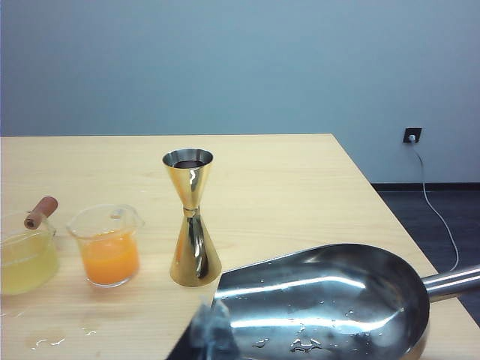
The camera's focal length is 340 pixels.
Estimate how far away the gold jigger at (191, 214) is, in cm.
32.8
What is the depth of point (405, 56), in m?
1.727
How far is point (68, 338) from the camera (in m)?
0.278
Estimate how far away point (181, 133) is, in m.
1.819
